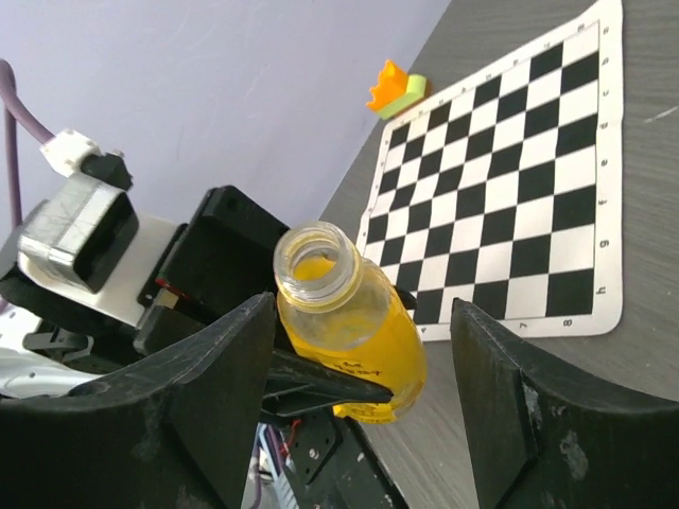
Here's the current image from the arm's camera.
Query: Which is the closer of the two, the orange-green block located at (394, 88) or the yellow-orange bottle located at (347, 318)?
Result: the yellow-orange bottle
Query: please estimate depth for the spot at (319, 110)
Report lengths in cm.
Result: around 75.4 cm
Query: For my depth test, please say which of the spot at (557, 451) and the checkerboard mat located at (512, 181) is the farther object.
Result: the checkerboard mat located at (512, 181)
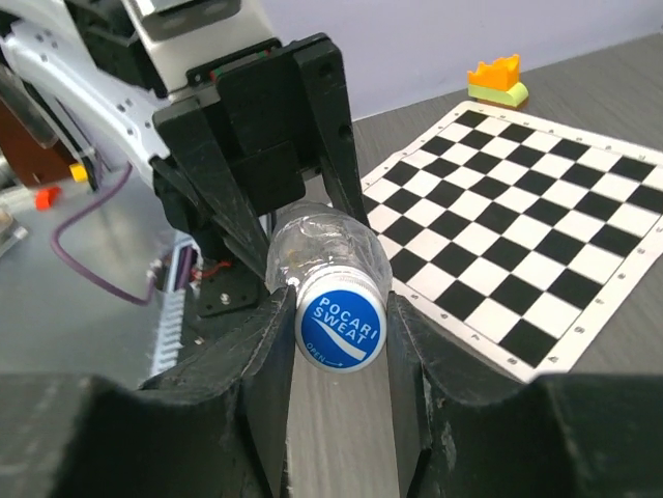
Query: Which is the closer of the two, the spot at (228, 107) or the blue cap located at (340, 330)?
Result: the blue cap located at (340, 330)
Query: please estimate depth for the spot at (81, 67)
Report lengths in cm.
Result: around 44.6 cm
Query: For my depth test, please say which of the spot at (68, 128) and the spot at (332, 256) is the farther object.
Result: the spot at (68, 128)
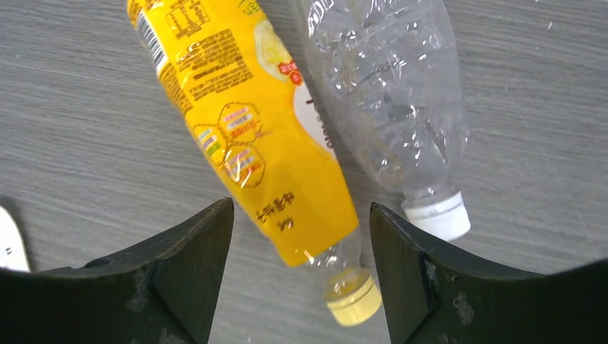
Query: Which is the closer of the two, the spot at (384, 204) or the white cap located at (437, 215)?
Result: the white cap located at (437, 215)
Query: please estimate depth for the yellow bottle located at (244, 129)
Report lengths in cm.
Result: around 15.8 cm
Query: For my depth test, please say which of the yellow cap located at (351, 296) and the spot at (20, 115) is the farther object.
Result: the spot at (20, 115)
